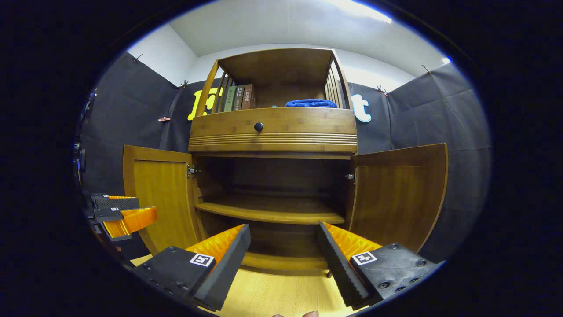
In this photo, does the surface at (x=285, y=205) lie less than 400 millimeters from the point the shot was taken from? (Y/N) N.
Is the surface at (x=330, y=106) further back in the scene than the surface at (x=313, y=233)? (Y/N) N.
Estimate how far the surface at (x=285, y=205) lies from the surface at (x=313, y=233) in the physical scene. No need to be exact. ~375 millimeters.
Which one is deeper in the image, the surface at (x=217, y=68) or the surface at (x=353, y=94)? The surface at (x=353, y=94).
How far from the camera would you say the surface at (x=380, y=178) is? No need to be exact. ~226 millimeters.
Estimate depth: the surface at (x=171, y=113). No need to be exact. ~759 millimeters.
